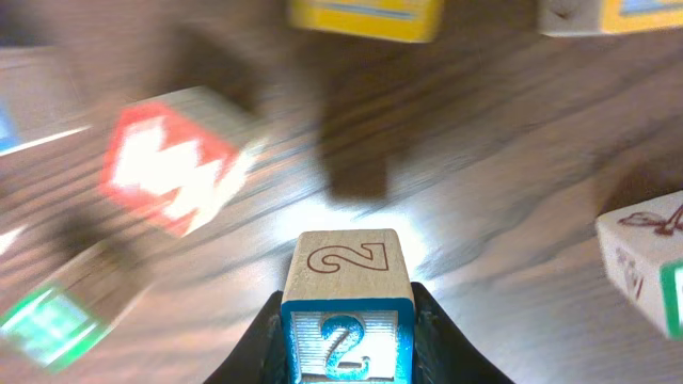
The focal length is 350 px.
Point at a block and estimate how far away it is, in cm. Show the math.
Pixel: (347, 308)
Edge pixels: (282, 306), (414, 306)
Size in pixels = 414 - 282 = 132 px
Real size ~ 2.9 cm
Distance from the camera = focal length * real size / size in pixels = 350 * 2.9 / 132 = 7.7 cm
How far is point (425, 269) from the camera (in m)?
0.14
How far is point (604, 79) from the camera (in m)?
0.11
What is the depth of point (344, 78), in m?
0.12
